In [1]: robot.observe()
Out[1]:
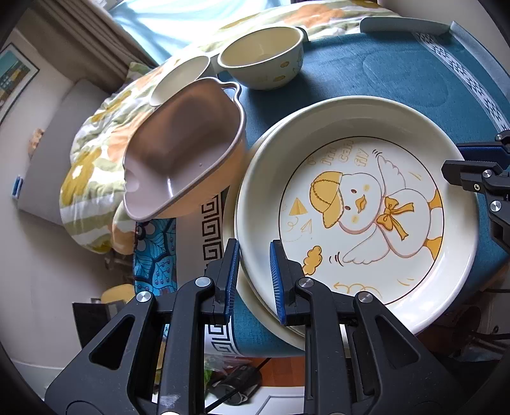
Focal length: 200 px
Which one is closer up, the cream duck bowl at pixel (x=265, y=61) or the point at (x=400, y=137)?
The point at (x=400, y=137).
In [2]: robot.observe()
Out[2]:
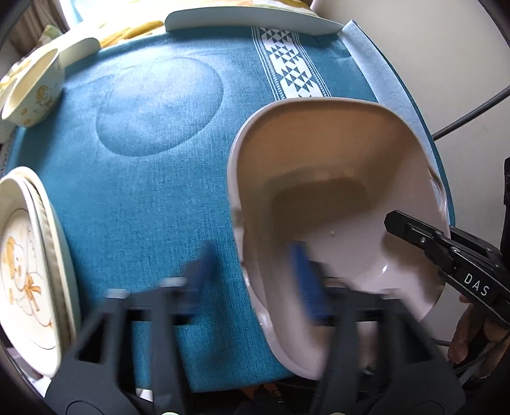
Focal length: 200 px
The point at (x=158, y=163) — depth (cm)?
About 14.6 cm.
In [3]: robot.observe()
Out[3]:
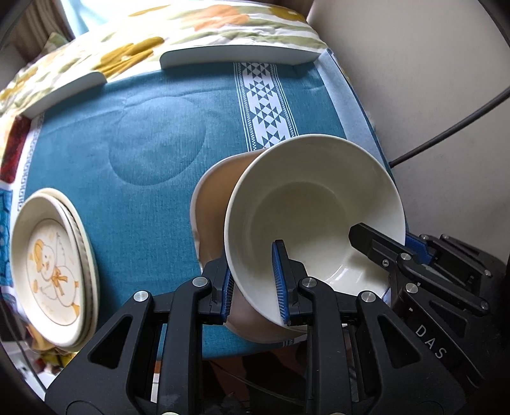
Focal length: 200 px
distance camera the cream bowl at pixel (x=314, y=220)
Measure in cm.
About 13.5 cm.
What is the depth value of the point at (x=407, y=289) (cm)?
About 6.0 cm.
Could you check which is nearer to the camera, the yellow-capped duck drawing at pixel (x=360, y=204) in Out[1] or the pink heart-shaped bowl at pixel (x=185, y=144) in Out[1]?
The yellow-capped duck drawing.
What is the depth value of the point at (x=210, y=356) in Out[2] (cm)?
About 11.2 cm.
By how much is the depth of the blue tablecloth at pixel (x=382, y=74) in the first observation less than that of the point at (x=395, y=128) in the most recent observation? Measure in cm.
34.5 cm.
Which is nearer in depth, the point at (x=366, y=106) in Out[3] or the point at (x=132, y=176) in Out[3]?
The point at (x=132, y=176) in Out[3].
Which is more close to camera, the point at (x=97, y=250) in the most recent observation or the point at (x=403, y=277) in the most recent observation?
The point at (x=403, y=277) in the most recent observation.
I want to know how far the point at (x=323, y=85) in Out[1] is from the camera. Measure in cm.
About 20.3 cm.
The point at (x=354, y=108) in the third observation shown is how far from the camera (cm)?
About 20.8 cm.
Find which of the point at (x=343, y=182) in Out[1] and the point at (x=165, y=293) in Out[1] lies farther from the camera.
The point at (x=165, y=293) in Out[1].
